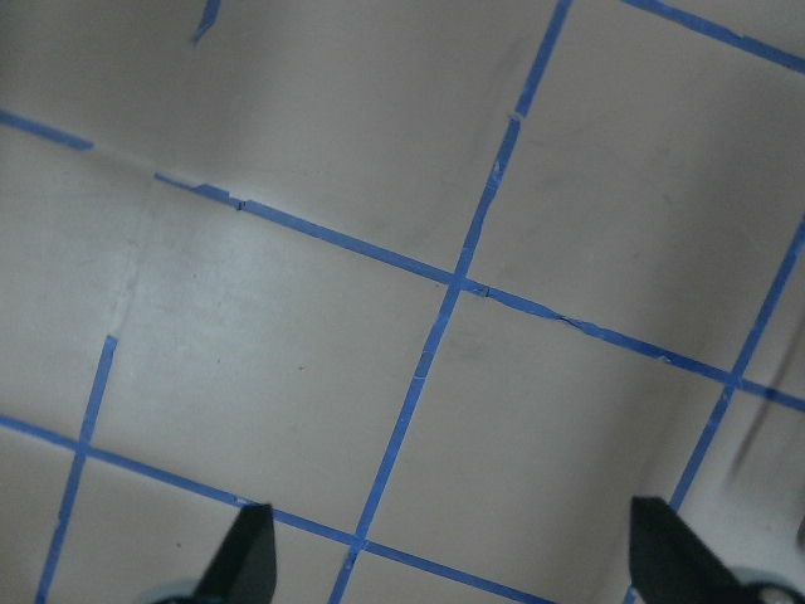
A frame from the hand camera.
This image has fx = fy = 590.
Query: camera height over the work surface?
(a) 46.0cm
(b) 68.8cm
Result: a
